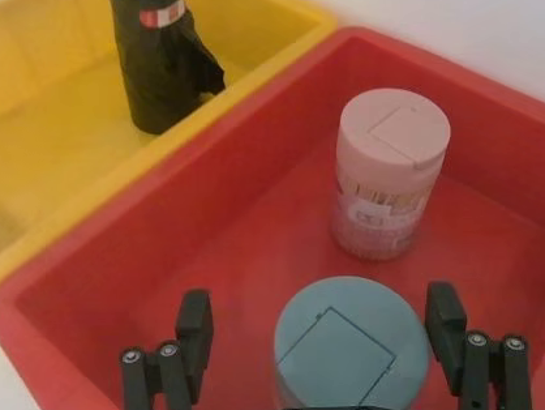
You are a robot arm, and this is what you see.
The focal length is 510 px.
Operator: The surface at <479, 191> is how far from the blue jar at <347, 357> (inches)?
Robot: 7.1 inches
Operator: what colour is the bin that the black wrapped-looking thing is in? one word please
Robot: yellow
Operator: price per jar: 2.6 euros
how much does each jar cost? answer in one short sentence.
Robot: each jar costs 2.6 euros.
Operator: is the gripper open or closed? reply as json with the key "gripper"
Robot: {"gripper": "open"}
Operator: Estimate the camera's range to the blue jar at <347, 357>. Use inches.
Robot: 6.3 inches
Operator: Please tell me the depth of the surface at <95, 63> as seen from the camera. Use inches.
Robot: 14.9 inches
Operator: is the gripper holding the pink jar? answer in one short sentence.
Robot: no, the gripper isn't holding the pink jar.
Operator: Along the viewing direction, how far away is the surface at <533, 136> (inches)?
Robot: 10.1 inches
